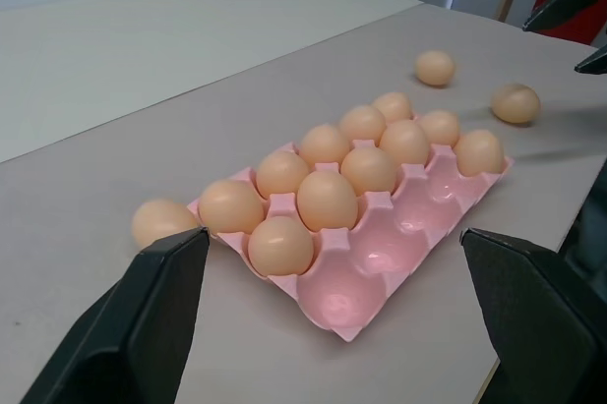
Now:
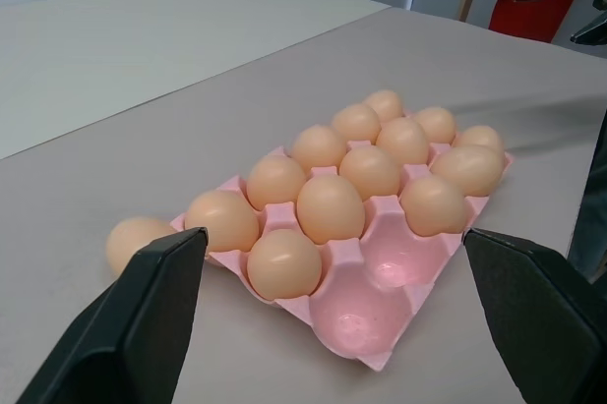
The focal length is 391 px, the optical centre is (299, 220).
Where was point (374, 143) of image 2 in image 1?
[377, 142]
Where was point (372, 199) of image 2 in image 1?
[366, 194]
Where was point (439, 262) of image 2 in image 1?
[420, 254]
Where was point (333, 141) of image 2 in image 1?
[337, 139]
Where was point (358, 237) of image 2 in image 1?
[349, 227]
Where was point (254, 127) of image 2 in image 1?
[272, 122]
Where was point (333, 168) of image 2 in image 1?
[335, 164]
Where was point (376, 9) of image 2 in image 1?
[408, 5]
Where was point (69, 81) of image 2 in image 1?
[109, 73]
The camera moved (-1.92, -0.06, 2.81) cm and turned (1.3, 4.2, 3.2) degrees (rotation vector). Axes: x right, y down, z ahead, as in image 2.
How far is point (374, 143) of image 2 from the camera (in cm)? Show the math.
Same point in image 1: (377, 142)
Lens distortion: small
Corrected for the turn = (377, 142) rotated by (-1.3, -4.2, -3.2) degrees = (343, 149)
Shift in x = 343 - 374 = -31 px
Pixels from centre = 343 - 299 = 44 px
Depth = (focal length × move right - pixels from centre × move ahead) / shift = (391 × (-1.92) - 44 × 2.81) / (-31) = (-750.72 - 123.64) / (-31) = -874.36 / (-31) = 28.2 cm
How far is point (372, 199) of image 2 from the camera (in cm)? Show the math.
Same point in image 1: (366, 194)
Lens distortion: small
Corrected for the turn = (366, 194) rotated by (-1.3, -4.2, -3.2) degrees = (335, 200)
Shift in x = 335 - 372 = -37 px
Pixels from centre = 335 - 299 = 36 px
Depth = (focal length × move right - pixels from centre × move ahead) / shift = (391 × (-1.92) - 36 × 2.81) / (-37) = (-750.72 - 101.16) / (-37) = -851.88 / (-37) = 23.0 cm
